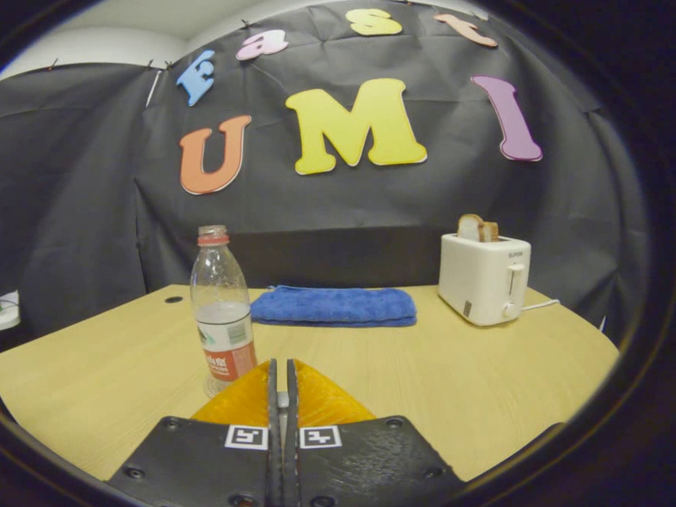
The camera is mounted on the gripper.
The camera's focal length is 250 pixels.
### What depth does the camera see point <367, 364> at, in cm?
31.5 centimetres

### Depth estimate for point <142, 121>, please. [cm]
73.0 centimetres

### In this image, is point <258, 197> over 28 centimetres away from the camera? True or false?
true

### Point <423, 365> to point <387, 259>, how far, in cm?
37.1 centimetres

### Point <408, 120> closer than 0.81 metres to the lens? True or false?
true

